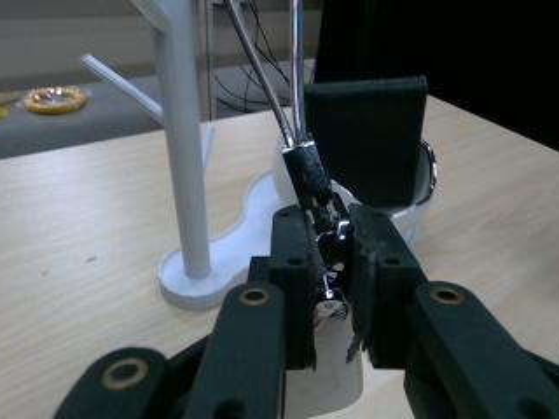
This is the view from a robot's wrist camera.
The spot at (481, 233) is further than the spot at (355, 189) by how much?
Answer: 6.6 cm
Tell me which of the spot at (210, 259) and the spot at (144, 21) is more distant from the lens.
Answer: the spot at (144, 21)
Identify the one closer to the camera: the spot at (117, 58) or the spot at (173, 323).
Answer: the spot at (173, 323)
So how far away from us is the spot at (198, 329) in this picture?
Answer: 26.6 cm
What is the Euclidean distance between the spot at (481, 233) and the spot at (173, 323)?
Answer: 30.3 cm
